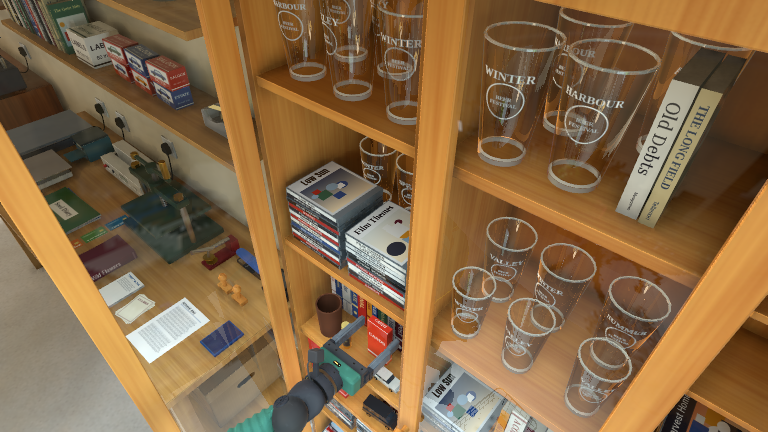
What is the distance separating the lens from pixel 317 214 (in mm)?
880

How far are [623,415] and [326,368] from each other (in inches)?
21.96

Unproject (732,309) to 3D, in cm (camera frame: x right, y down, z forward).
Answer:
(30.0, 8.1, 40.5)

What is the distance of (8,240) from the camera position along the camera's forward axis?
2.900 m

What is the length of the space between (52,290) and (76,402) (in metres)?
0.791

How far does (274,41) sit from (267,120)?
132 millimetres

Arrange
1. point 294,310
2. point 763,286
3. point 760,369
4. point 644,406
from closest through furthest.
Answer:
point 763,286, point 644,406, point 760,369, point 294,310

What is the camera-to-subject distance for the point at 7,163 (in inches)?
22.27

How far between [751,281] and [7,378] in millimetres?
2836

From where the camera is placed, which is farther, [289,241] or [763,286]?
[289,241]

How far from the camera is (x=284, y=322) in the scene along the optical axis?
1124 mm

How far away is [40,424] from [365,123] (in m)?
2.267

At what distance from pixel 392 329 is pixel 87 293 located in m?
0.587

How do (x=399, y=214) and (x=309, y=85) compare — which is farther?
(x=399, y=214)

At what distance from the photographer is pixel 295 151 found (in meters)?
0.904

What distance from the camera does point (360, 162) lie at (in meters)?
1.085

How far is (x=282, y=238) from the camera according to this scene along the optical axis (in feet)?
3.242

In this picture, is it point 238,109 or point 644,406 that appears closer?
point 644,406

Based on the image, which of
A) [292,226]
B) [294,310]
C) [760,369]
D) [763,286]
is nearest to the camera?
[763,286]

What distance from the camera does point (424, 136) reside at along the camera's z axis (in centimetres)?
54.4

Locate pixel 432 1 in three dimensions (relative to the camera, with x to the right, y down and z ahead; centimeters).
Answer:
(4.6, -20.5, 44.9)

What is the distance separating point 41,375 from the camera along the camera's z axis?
7.259 ft

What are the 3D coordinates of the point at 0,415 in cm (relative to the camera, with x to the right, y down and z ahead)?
(-168.4, 87.6, 206.5)
